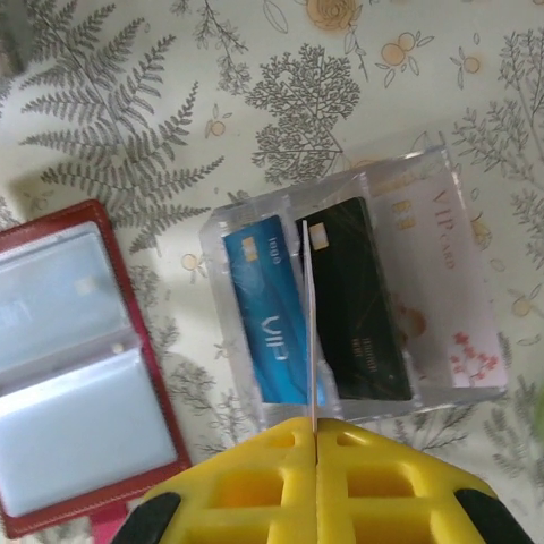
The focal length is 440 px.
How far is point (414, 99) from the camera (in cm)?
23.6
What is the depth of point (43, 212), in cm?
24.0
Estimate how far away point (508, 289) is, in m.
0.234
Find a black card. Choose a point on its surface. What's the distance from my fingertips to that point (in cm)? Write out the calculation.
Where the fingertips would meet: at (316, 440), depth ≈ 9.3 cm
Black card: at (356, 328), depth ≈ 19.0 cm
Ahead = object depth − fingertip depth = 19.0 − 9.3 = 9.7 cm
Right of the fingertips ≈ 1.8 cm
Down from the fingertips ≈ -1.1 cm
Total distance = √(ahead² + right² + down²) = √(9.7² + 1.8² + (-1.1)²) = 9.9 cm
